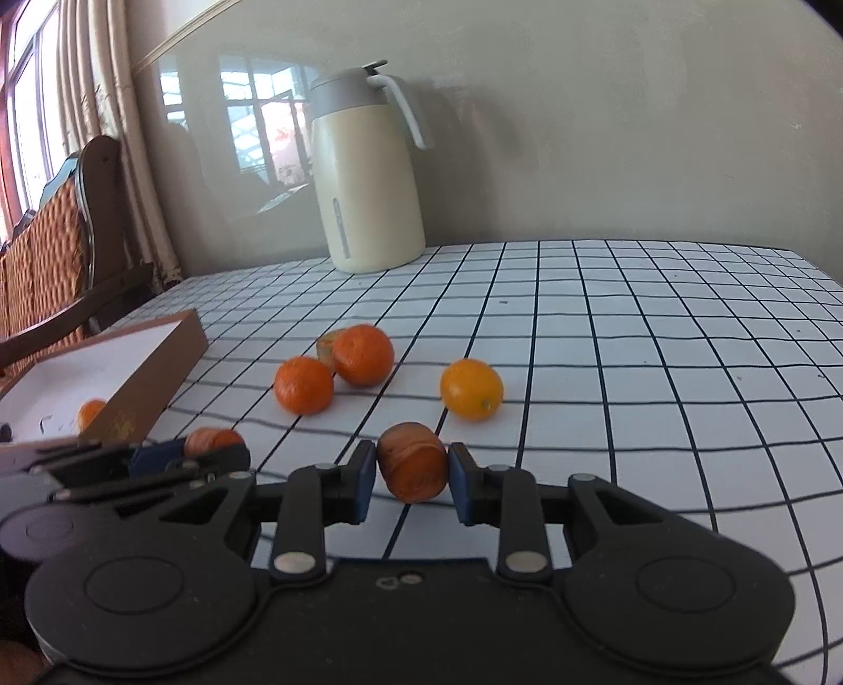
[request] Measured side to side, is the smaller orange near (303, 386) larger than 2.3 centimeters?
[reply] Yep
